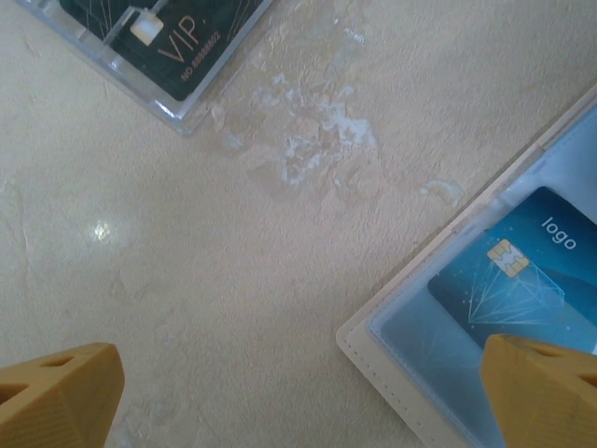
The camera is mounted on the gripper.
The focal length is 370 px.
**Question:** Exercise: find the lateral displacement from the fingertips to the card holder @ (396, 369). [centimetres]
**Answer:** 3.5 cm to the right

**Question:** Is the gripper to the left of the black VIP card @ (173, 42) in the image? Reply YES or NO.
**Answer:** NO

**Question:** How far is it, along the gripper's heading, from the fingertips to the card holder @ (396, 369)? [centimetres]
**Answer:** about 2.4 cm

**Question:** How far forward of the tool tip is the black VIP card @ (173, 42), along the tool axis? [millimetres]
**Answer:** about 94 mm

